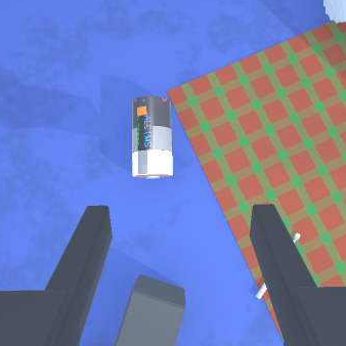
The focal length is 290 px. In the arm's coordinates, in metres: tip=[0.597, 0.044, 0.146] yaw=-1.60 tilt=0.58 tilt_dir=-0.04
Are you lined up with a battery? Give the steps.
Battery: at (152, 137)
Going straight down, the gripper lands at: (179, 212)
Gap right in the image ≈ -0.017 m
Gap up in the image ≈ 0.047 m
Image right, in the arm's axes = (cos(yaw), sin(yaw)) = (cos(-1.60), sin(-1.60)) = (-0.029, -1.000)
Image up, in the arm's axes = (-sin(yaw), cos(yaw)) = (1.000, -0.029)
Move = gap right × image right + gap up × image up = -0.017 × (-0.029, -1.000) + 0.047 × (1.000, -0.029) = (0.047, 0.016) m
New position = tip + move = (0.597, 0.044) + (0.047, 0.016) = (0.644, 0.060) m
Length of the move = √(0.047² + 0.016²) = 0.050 m
Lined up (within 0.02 m)? 0.050 ≥ 0.02, so no
